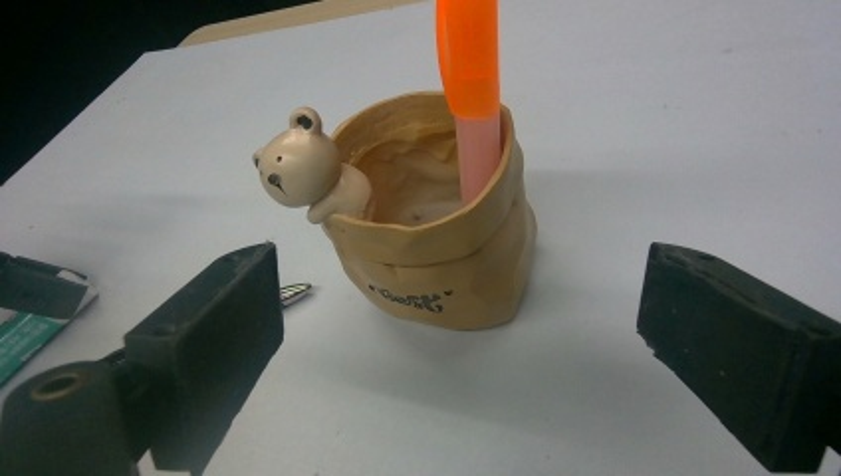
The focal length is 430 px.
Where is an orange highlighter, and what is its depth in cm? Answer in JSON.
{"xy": [480, 54], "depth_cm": 11.1}
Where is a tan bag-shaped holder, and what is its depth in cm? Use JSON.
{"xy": [437, 258], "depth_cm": 13.8}
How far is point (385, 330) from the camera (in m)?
0.200
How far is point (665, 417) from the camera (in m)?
0.142
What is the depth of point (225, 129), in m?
0.372
